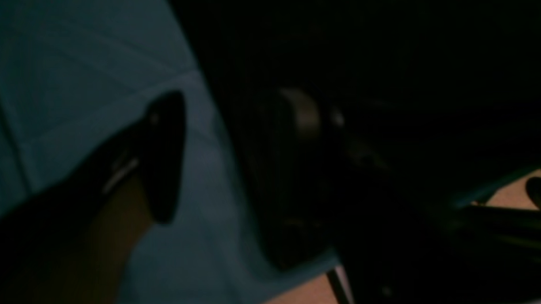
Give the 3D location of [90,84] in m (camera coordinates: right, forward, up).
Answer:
(-0.141, 0.230, 0.053)

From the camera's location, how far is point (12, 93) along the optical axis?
225 mm

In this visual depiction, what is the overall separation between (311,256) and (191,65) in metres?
0.170

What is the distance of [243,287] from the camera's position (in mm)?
227

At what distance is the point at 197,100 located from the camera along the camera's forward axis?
9.25 inches

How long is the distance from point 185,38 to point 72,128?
0.366 feet

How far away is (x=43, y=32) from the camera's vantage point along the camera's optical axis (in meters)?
0.231

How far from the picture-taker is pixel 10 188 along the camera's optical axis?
21.9cm

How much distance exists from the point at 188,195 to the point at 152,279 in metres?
0.065

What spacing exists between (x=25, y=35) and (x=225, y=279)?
0.248 m

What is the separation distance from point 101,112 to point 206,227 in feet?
0.390

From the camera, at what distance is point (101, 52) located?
0.763ft

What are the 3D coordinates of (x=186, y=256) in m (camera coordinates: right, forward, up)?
(-0.062, 0.226, -0.076)

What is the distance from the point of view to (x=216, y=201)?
230 mm

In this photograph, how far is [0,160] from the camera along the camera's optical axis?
0.220 m

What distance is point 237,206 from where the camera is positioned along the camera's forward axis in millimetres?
231

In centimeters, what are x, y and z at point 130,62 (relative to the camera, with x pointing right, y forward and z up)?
(-11.0, 23.4, 7.1)

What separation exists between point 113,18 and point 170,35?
5.0cm
